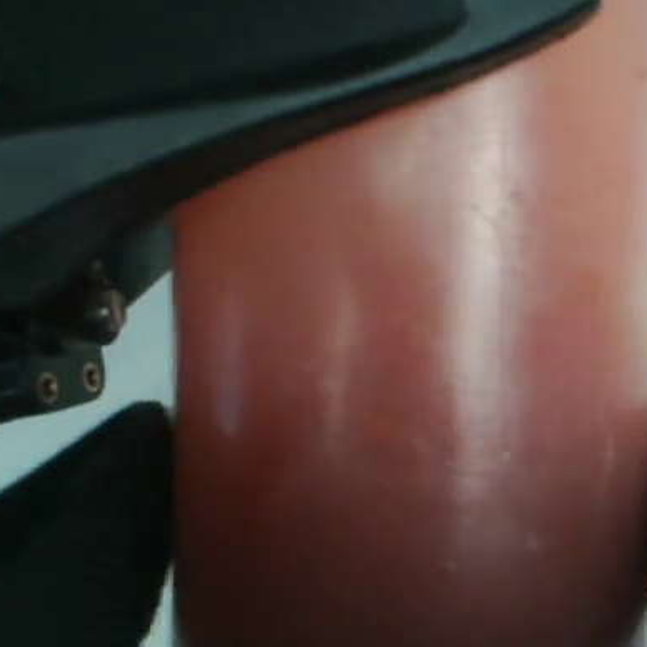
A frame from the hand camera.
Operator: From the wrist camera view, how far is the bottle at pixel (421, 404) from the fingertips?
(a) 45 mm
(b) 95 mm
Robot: (a)
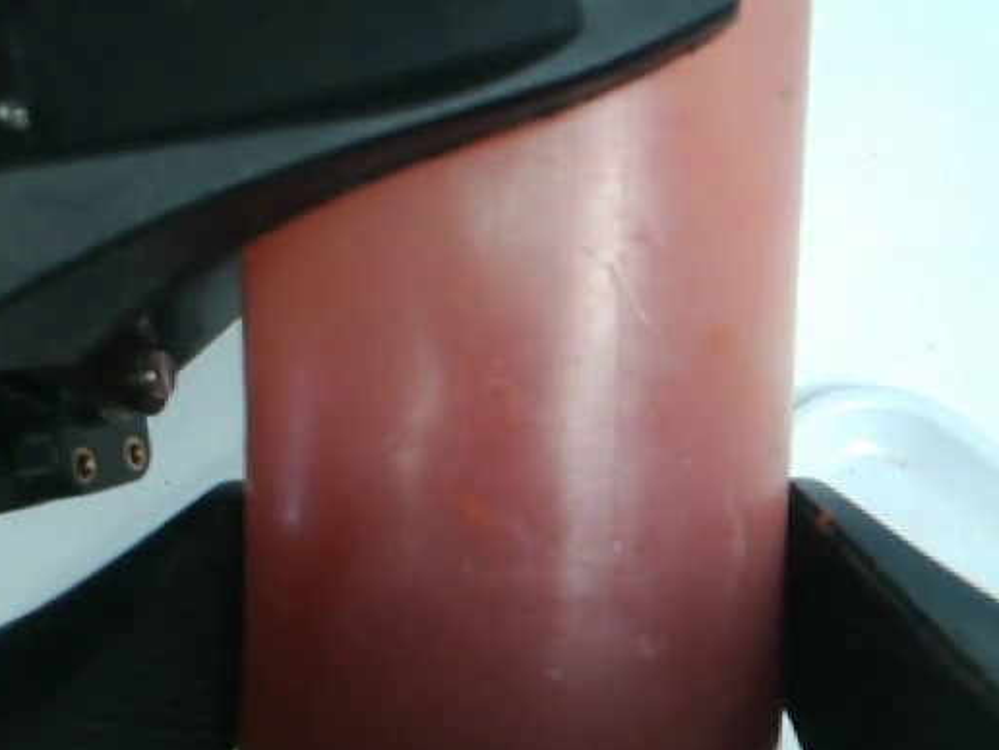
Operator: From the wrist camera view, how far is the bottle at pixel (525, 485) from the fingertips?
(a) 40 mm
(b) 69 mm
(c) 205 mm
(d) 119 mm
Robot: (a)
